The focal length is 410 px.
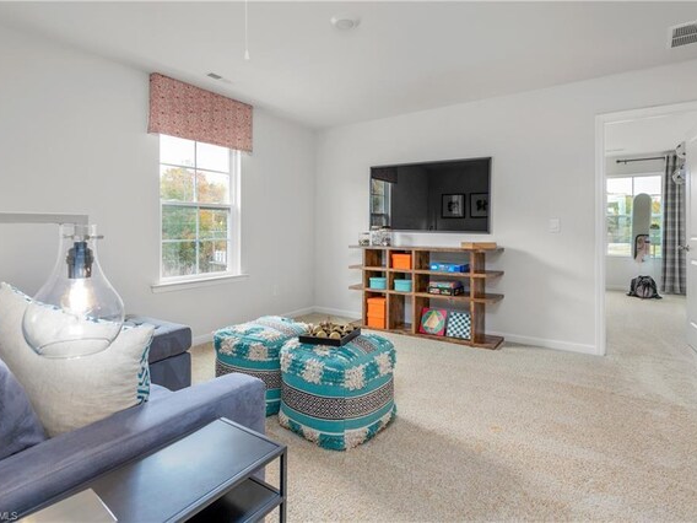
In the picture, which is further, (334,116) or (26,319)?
(334,116)

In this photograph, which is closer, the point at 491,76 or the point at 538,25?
the point at 538,25

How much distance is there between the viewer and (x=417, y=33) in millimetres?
2650

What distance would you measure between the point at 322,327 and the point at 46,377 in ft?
4.77

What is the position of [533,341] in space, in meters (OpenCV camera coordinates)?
(1.74, 0.76, 3.81)

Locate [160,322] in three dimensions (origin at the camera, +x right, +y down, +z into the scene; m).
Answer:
(-1.25, 0.40, 2.75)

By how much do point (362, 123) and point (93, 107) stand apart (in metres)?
2.72

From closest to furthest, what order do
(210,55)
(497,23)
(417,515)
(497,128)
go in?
(417,515) < (497,23) < (210,55) < (497,128)

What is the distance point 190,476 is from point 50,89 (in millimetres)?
3039

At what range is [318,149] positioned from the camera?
17.1 ft

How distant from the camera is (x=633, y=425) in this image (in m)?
2.20

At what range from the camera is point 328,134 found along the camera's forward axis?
16.7 ft

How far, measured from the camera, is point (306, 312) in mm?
5183

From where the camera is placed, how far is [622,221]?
23.6 ft

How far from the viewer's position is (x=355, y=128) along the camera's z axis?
16.0ft

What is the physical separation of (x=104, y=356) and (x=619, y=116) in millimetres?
3940

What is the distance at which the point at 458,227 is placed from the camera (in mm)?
4161

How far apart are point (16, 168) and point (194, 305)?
1674 millimetres

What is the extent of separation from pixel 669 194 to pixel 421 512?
740cm

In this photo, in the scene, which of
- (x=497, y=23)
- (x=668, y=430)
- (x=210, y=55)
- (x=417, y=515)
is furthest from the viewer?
(x=210, y=55)

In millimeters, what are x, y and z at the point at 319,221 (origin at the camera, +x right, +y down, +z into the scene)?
(-365, -509, 5245)

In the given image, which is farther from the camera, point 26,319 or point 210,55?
point 210,55

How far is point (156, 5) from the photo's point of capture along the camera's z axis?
2367 mm
